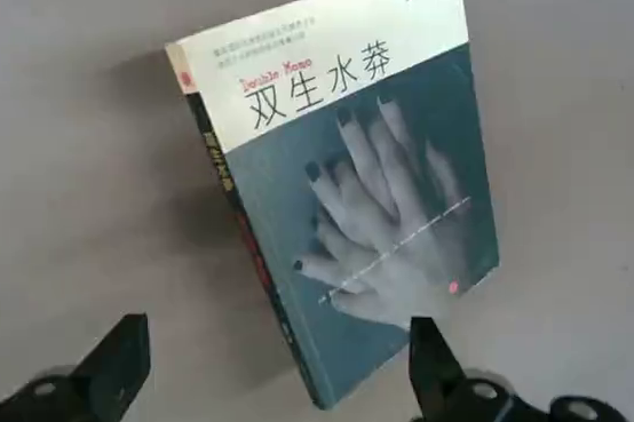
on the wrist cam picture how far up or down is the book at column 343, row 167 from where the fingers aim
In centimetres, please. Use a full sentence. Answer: The up/down move of the end effector in its own frame that lines it up with the book at column 343, row 167 is 4.7 centimeters up.
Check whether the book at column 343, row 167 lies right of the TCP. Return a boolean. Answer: True
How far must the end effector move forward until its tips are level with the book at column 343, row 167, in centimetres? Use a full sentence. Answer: Ignoring sideways offset, the book at column 343, row 167 is ahead of the fingertips along the tool axis by 8.2 centimeters.
